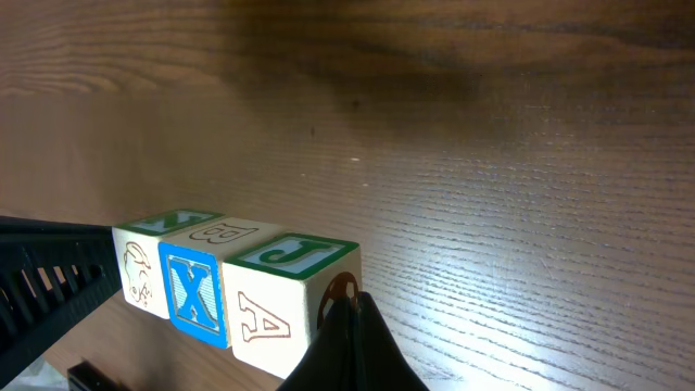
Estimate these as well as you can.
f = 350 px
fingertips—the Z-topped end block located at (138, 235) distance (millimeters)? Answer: 75 mm.
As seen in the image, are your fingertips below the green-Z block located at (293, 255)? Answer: Yes.
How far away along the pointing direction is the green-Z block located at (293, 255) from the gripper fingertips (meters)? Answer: 0.012 m.
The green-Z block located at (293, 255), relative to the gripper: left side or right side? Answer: Left.
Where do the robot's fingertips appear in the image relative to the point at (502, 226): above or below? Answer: Below.
